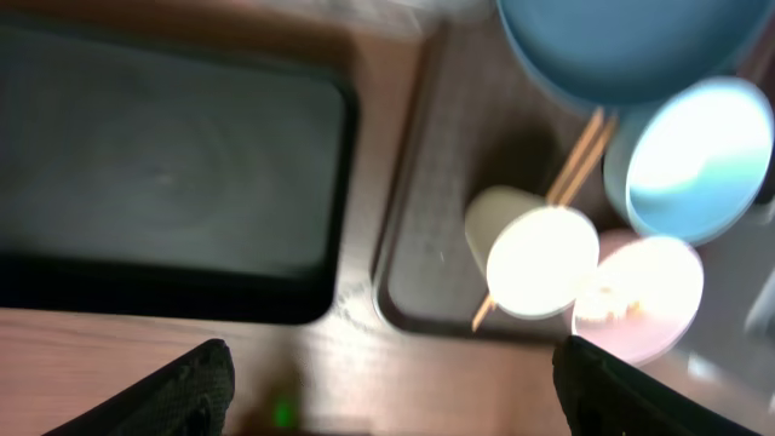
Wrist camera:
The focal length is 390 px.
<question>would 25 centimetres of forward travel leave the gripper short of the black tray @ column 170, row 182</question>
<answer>no</answer>
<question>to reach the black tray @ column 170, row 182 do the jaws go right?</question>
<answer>no</answer>
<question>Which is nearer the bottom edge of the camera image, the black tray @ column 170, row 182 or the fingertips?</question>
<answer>the fingertips</answer>
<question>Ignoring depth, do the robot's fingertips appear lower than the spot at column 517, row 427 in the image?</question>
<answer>no</answer>
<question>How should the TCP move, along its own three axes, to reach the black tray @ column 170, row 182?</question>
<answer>16.1 centimetres to the left / 3.0 centimetres down / 19.8 centimetres forward</answer>
